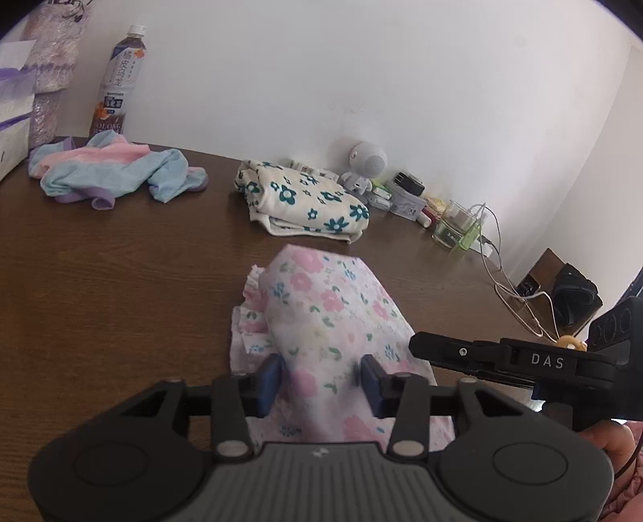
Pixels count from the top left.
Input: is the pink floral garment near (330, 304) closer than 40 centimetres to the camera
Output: Yes
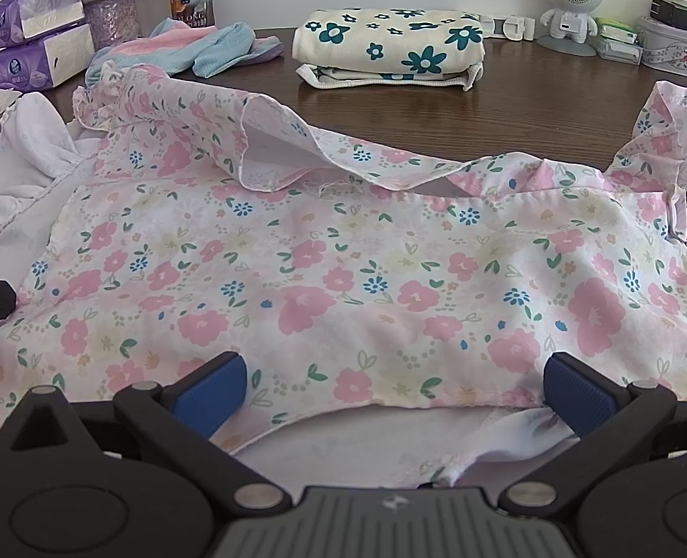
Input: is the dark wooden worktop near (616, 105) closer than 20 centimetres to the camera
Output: No
